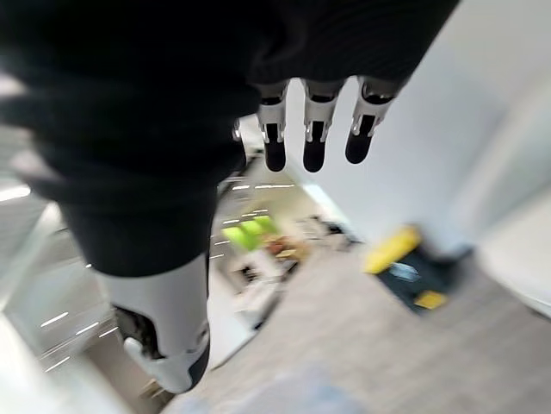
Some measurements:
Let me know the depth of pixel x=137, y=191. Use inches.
4.0 in from the camera.
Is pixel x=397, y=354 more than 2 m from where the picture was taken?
No
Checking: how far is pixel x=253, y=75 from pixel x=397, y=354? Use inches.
Best guess: 51.4 in.
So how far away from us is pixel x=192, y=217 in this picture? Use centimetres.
I'd estimate 18.7 cm.
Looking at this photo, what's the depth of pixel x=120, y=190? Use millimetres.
155 mm.
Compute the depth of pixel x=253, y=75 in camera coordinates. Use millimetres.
Its depth is about 80 mm.
